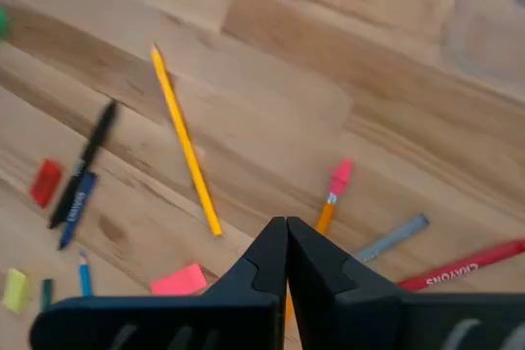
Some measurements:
distance from fingertips to the yellow pencil at 185,141 - 17.2 cm.
TCP to the red crayon at 472,264 along tool axis - 7.4 cm.
the grey stick at 389,238 distance along gripper axis - 9.5 cm.
